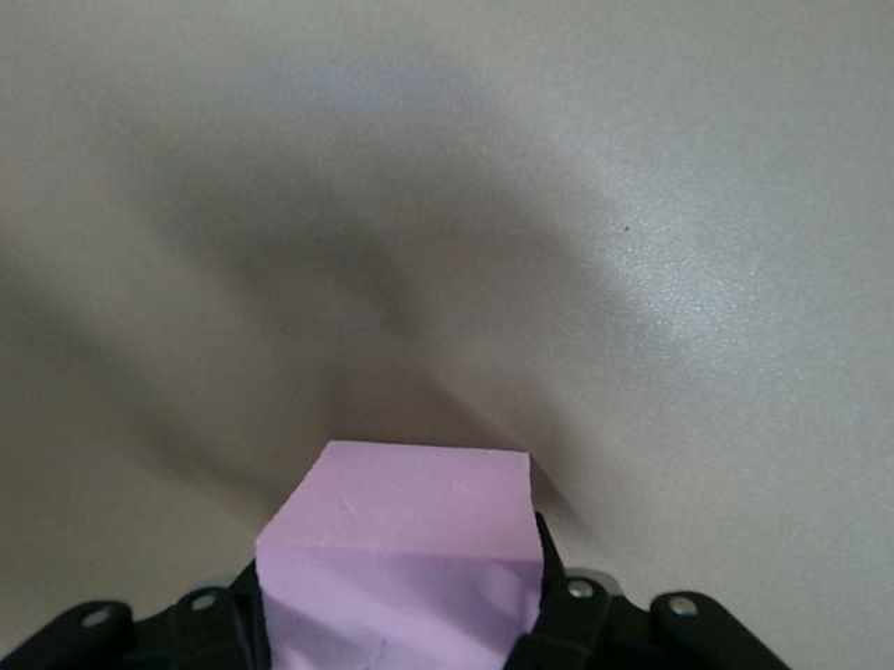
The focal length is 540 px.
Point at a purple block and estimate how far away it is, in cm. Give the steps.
Position in the image: (401, 557)
Edges: (257, 556), (541, 556)
Apparent size = 541 − 257 = 284 px
True size ≈ 6.0 cm
Depth = focal length × true size / apparent size = 540 × 6.0 / 284 = 11.4 cm
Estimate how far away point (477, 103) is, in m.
0.145
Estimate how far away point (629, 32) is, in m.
0.137
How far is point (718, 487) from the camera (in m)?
0.156
